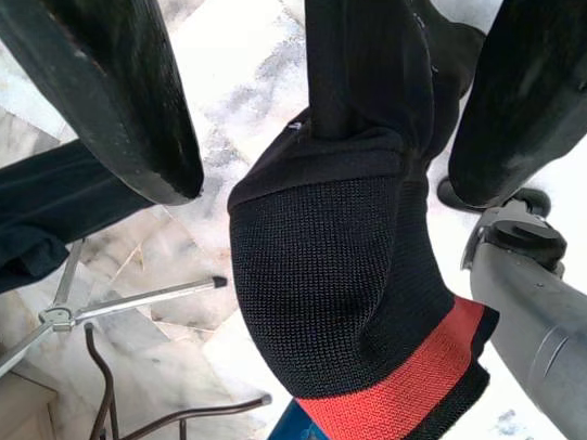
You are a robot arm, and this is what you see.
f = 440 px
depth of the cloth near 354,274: 8.6 cm
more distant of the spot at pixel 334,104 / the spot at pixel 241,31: the spot at pixel 241,31
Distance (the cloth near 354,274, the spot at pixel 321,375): 2.2 cm
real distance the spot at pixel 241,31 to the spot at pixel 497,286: 61.8 cm
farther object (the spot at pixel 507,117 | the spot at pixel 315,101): the spot at pixel 315,101
